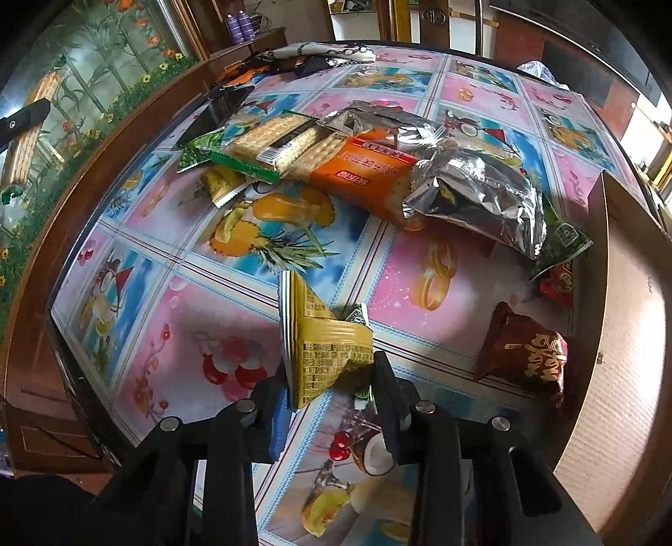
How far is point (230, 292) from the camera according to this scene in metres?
0.167

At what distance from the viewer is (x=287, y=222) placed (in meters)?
0.183

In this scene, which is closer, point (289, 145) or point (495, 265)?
point (495, 265)

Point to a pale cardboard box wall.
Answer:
(621,336)

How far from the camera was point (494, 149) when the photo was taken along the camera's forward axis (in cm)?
18.9

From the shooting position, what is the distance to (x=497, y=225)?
0.115 m

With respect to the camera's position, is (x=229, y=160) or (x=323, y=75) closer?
(x=229, y=160)

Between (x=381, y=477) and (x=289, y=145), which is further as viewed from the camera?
(x=289, y=145)

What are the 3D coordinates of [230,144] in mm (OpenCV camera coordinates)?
(-79, -114, 168)

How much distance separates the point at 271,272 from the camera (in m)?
0.168

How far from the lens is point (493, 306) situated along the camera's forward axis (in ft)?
0.443

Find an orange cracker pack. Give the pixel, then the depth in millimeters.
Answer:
(357,172), 166 millimeters

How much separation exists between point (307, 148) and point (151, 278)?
0.174 m

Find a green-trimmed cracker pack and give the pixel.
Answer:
(269, 143)

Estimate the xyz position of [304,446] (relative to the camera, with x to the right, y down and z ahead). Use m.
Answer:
(-0.015, 0.086, 0.122)

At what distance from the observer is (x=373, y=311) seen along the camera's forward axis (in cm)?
14.6

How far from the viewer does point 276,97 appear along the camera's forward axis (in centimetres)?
29.3

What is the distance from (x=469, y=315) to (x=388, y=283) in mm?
53

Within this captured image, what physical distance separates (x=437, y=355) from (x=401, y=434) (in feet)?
0.239

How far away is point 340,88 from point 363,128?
16.6 centimetres
